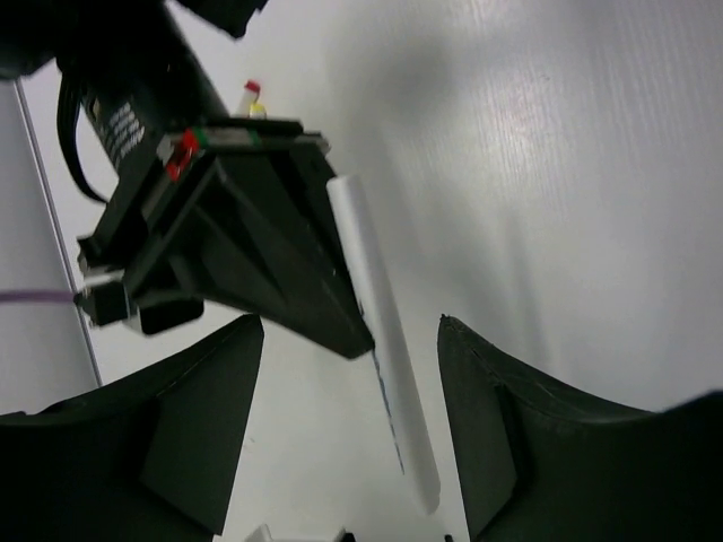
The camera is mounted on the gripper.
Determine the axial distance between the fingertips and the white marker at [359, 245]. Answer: Along where the gripper points, the separation between its tips and the white marker at [359, 245] is 0.8 inches.
